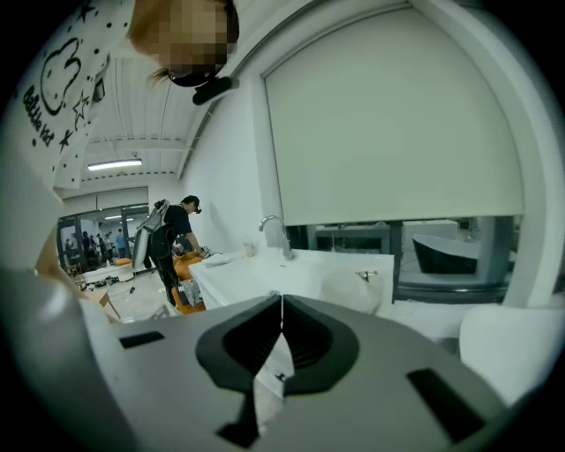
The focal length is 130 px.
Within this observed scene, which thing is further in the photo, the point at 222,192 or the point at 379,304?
the point at 222,192

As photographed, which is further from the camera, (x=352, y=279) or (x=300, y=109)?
(x=300, y=109)

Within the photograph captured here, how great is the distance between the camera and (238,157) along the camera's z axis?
1063 millimetres

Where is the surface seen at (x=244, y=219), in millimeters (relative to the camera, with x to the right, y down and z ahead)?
(-329, -65, 1115)

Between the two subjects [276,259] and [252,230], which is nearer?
[276,259]

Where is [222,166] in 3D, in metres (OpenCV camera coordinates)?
(-0.671, -0.664, 1.311)

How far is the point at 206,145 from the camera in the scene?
5.394 ft

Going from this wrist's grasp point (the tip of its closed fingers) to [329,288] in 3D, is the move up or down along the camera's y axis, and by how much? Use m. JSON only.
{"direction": "down", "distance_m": 0.125}

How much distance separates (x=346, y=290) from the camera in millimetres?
311

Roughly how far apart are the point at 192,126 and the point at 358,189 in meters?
2.540

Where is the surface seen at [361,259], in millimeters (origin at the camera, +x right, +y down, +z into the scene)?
(336, 138, 517)

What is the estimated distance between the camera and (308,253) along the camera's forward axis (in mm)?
715

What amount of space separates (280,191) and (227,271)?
27.49 inches

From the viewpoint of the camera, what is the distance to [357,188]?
25.75 inches

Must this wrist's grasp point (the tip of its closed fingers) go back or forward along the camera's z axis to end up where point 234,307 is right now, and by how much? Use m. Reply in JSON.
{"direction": "back", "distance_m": 0.025}

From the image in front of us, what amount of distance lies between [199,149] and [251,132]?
162.5 centimetres

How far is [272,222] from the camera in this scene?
1008 millimetres

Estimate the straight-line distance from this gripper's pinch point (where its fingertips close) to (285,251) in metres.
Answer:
0.574

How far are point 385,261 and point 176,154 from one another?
403.3 centimetres

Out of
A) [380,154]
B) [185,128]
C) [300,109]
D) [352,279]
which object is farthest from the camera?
[185,128]

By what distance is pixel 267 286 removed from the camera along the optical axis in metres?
0.509

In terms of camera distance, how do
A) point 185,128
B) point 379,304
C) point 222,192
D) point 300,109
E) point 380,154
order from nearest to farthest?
point 379,304, point 380,154, point 300,109, point 222,192, point 185,128

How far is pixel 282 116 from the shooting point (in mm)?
892

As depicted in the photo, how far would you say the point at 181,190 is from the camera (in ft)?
11.701

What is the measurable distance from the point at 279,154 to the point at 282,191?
0.975ft

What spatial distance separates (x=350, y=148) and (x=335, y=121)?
21.3 centimetres

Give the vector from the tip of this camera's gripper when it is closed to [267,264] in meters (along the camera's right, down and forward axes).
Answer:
(-0.089, 0.168, 0.658)
